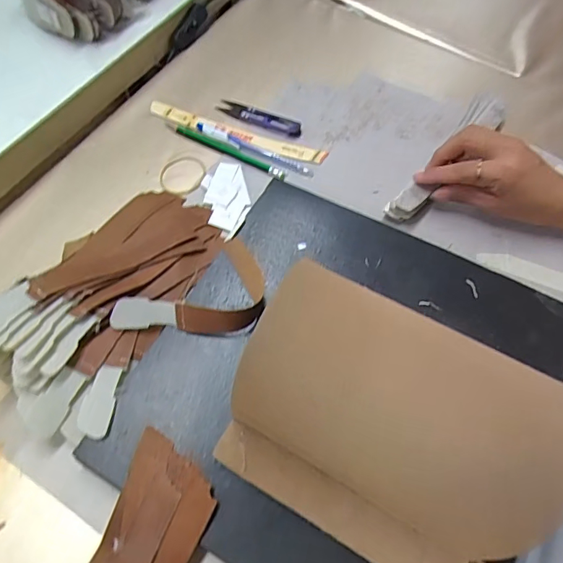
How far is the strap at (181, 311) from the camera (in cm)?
38.1
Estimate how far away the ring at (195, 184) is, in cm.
48.3
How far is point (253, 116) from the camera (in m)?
0.511
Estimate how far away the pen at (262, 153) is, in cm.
49.5
